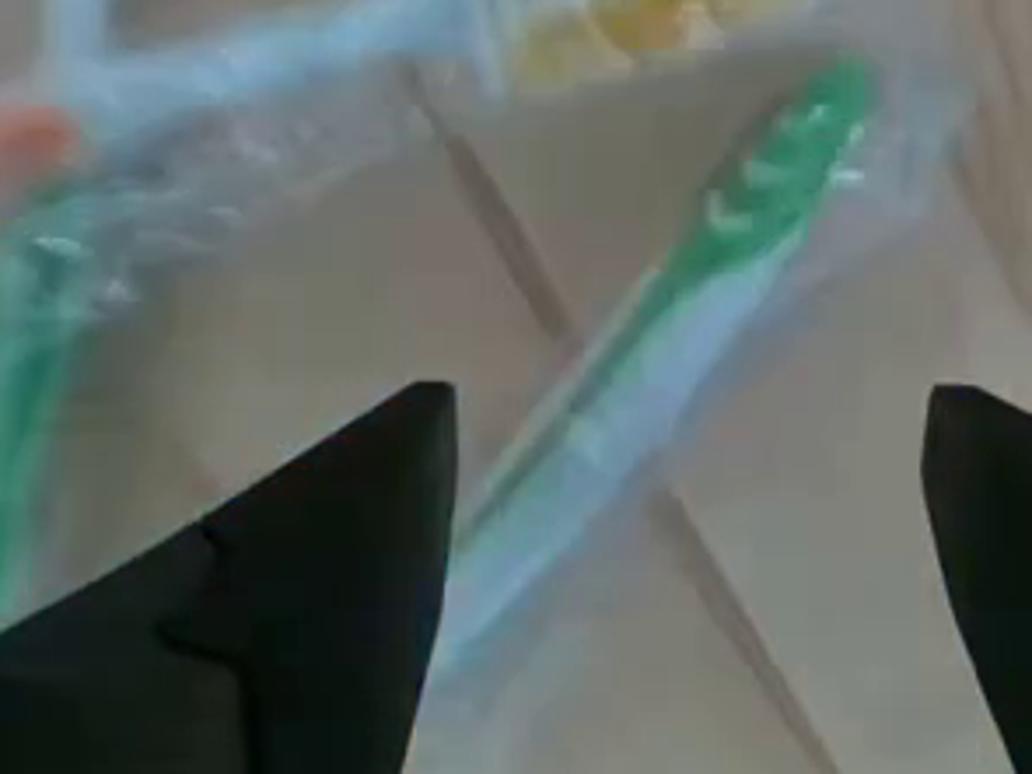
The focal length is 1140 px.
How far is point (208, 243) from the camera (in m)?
0.120
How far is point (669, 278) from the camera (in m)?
0.124
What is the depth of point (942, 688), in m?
0.141
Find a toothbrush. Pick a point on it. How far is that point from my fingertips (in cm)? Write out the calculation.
Where the fingertips would meet: pixel (692, 430), depth ≈ 10.9 cm
Toothbrush: pixel (603, 422), depth ≈ 12.9 cm
Ahead = object depth − fingertip depth = 12.9 − 10.9 = 2.0 cm
Right of the fingertips ≈ -0.8 cm
Down from the fingertips ≈ 0.2 cm
Total distance = √(ahead² + right² + down²) = √(2.0² + (-0.8)² + 0.2²) = 2.2 cm
